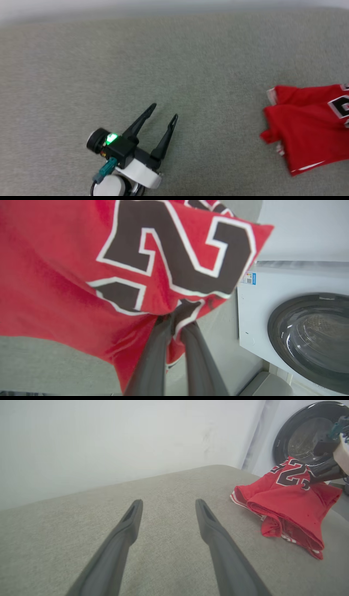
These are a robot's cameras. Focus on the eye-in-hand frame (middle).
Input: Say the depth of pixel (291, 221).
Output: Around 0.499 metres
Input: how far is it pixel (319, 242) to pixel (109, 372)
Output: Around 0.846 metres
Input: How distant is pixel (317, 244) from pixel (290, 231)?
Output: Around 0.130 metres
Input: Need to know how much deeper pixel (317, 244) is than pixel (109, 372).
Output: Around 0.361 metres
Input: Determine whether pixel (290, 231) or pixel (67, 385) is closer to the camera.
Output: Pixel (67, 385)
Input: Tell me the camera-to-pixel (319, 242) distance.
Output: Around 0.525 metres
